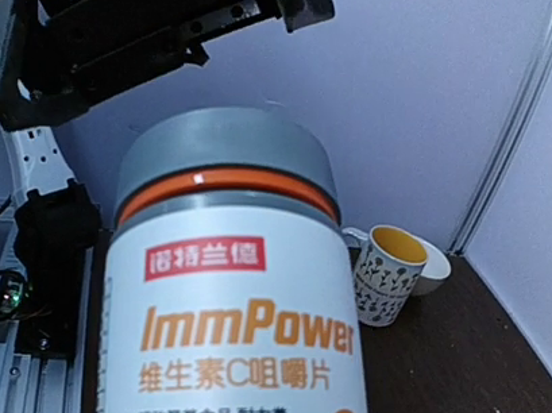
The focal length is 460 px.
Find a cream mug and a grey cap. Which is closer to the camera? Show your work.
Cream mug: at (375, 277), depth ≈ 57.4 cm
Grey cap: at (213, 136), depth ≈ 8.3 cm
Depths: 8.3 < 57.4
Closer: grey cap
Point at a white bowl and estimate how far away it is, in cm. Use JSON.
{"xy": [439, 267], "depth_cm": 66.9}
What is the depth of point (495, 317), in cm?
70.3
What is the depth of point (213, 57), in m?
0.60
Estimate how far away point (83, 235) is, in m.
0.46
